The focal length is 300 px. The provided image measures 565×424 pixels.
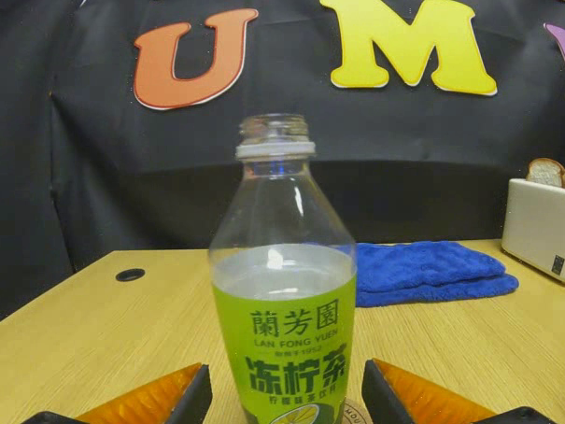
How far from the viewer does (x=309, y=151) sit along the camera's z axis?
0.113 m

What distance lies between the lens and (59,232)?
23.06 inches

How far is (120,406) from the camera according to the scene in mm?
81

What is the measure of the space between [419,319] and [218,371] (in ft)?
0.692

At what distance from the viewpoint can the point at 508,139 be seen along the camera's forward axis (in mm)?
441

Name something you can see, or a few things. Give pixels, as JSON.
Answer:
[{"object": "water bottle", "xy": [284, 318]}]

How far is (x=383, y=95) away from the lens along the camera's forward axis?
0.472 metres

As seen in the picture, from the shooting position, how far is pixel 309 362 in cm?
10.0

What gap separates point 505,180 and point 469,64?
0.268 metres

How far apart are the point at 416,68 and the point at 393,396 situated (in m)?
0.568

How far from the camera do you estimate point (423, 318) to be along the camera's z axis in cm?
27.3

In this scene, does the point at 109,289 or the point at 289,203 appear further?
the point at 109,289

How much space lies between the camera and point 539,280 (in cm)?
30.8

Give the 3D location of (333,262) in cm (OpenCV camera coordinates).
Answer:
(1.8, 2.0, 10.4)

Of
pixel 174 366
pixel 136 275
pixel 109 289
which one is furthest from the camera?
pixel 136 275

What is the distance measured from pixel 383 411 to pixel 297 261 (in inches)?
3.31

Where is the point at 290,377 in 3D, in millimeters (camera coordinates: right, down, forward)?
(3, 73, 100)
